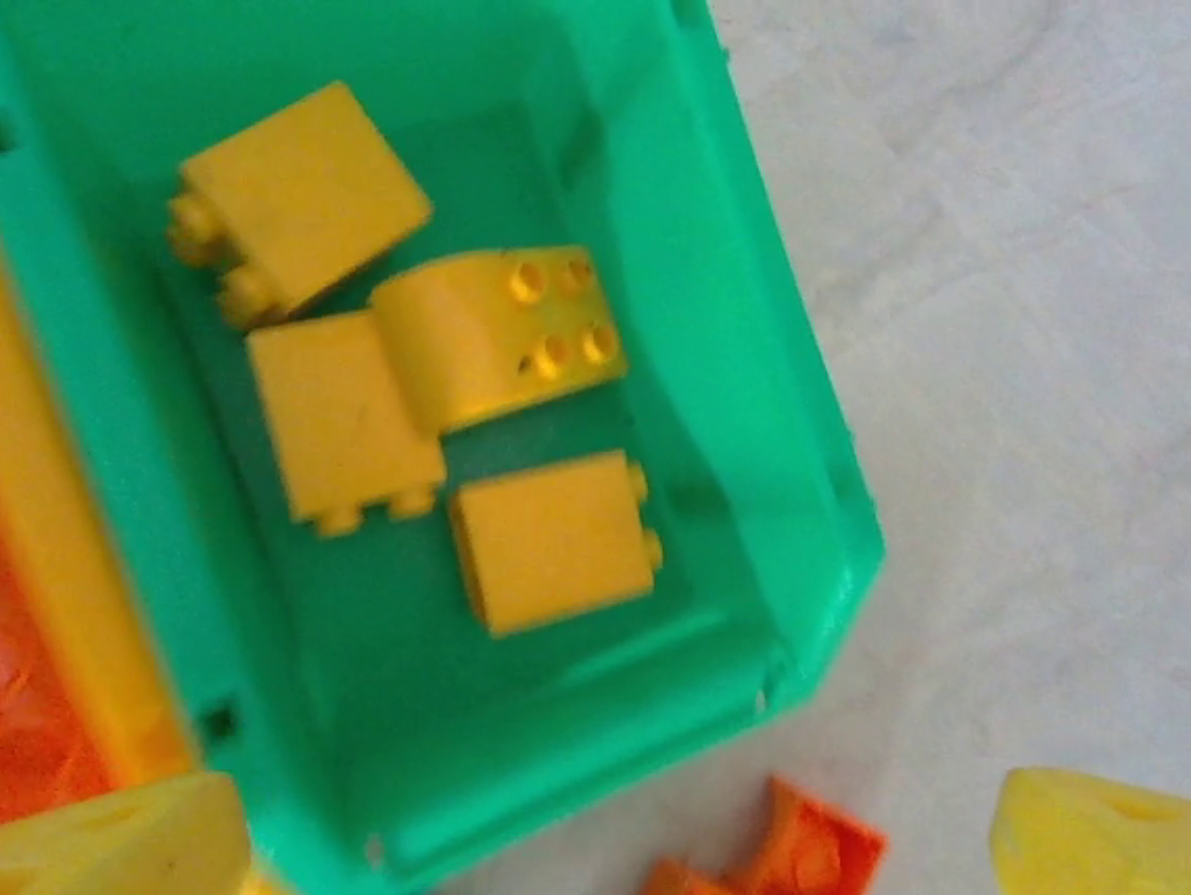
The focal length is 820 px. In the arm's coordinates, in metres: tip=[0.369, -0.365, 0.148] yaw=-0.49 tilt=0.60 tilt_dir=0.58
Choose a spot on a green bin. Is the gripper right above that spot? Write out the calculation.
Green bin: at (801, 398)
Where the gripper would land: (467, 673)
Offset right in the picture: about 0.049 m
Offset up in the picture: about 0.057 m
Picture right, in the arm's axes = (cos(yaw), sin(yaw)) = (cos(-0.49), sin(-0.49)) = (0.882, -0.471)
Picture up, in the arm's axes = (-sin(yaw), cos(yaw)) = (0.471, 0.882)
Move = offset right * picture right + offset up * picture up = 0.049 * (0.882, -0.471) + 0.057 * (0.471, 0.882) = (0.070, 0.027) m
Target = tip + move = (0.369, -0.365) + (0.070, 0.027) = (0.439, -0.338) m
Length of the move = sqrt(0.070^2 + 0.027^2) = 0.075 m
Lined up (within 0.02 m)? 0.075 >= 0.02, so no
